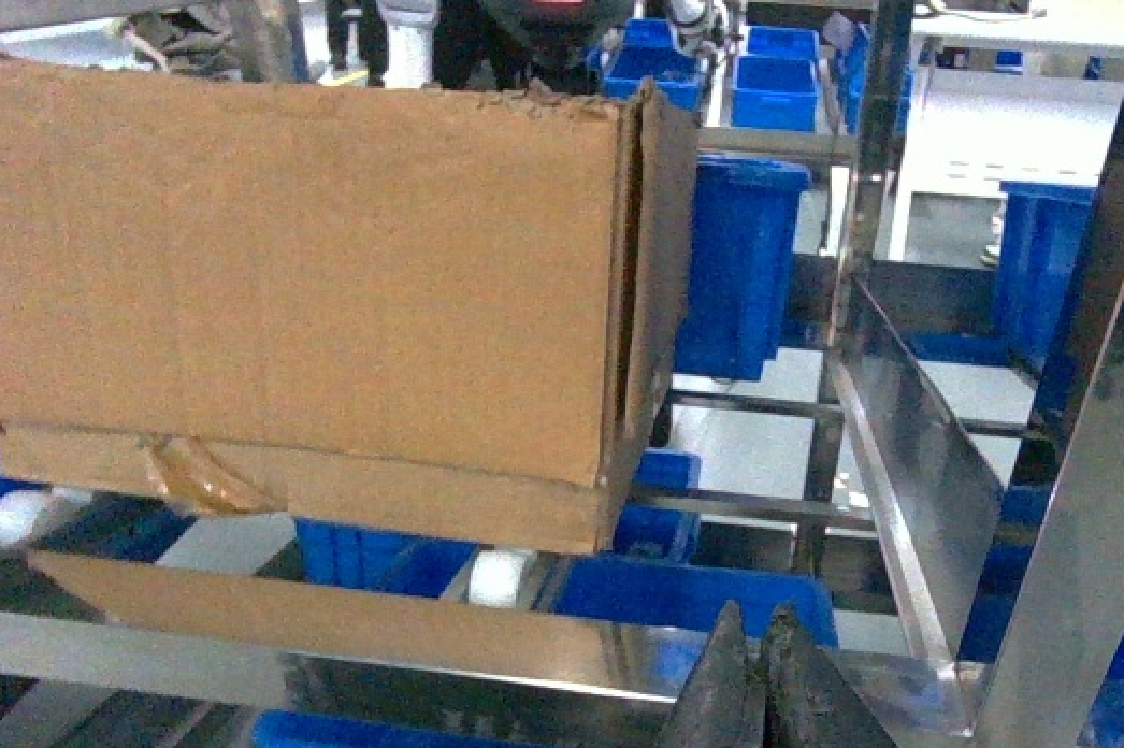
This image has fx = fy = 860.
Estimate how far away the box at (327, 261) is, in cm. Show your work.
Actual span ≈ 18.7 cm
Opposite edges: (316, 519), (335, 89)
Span in pixels = √((335 − 316)² + (519 − 89)²) = 430 px
Depth = focal length × actual span ÷ span in pixels = 860 × 18.7 ÷ 430 = 37.4 cm
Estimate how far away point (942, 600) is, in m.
0.472
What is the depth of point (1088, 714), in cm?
33.2
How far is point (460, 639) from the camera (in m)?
0.344
